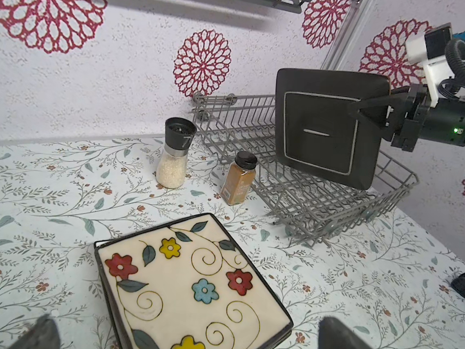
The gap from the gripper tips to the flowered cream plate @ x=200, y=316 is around 29.3 cm.
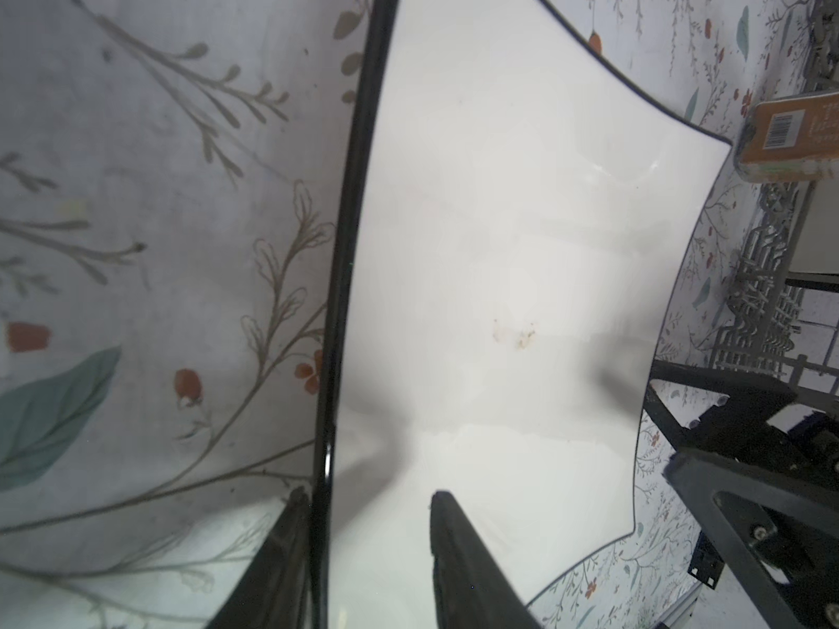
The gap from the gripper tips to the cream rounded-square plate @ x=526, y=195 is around 9.9 cm.
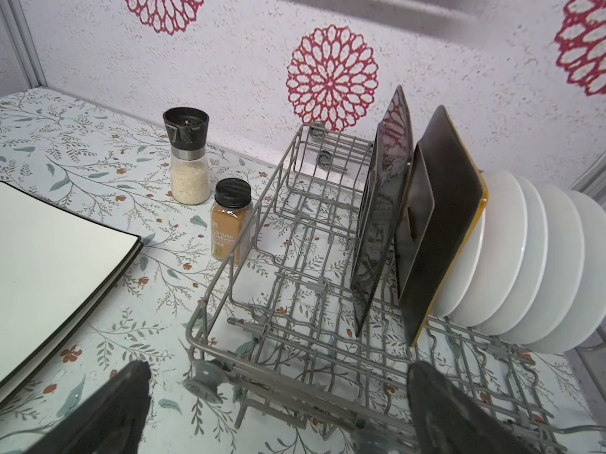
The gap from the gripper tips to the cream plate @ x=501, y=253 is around 27.7 cm.
